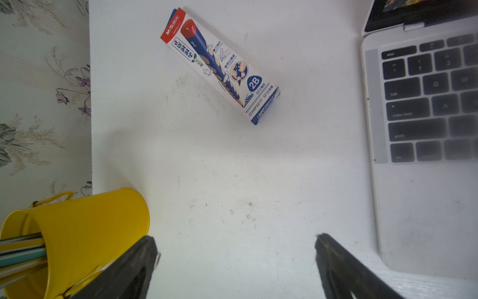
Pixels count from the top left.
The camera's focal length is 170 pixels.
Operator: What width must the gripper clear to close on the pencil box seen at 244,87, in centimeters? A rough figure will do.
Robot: around 5 cm
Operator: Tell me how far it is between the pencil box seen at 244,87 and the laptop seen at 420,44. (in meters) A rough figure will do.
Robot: around 0.17 m
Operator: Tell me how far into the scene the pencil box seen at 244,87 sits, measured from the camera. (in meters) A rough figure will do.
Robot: around 0.20 m
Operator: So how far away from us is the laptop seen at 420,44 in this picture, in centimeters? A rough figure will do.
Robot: around 15 cm
